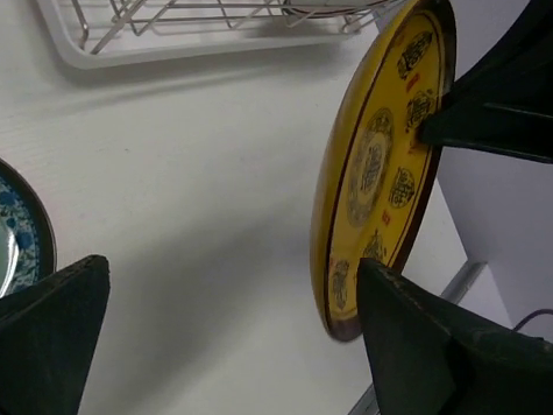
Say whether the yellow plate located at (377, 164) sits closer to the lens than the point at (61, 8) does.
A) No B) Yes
B)
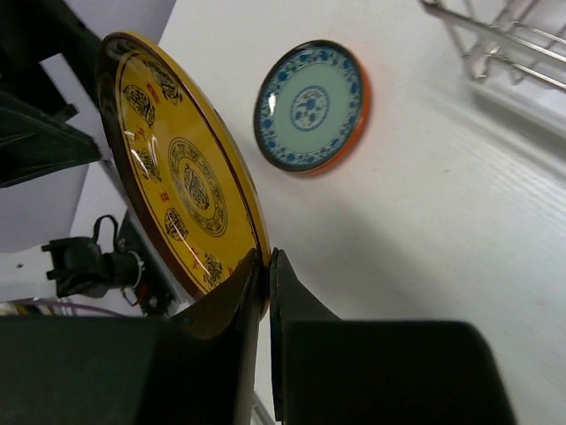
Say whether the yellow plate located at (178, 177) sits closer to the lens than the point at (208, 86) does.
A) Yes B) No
A)
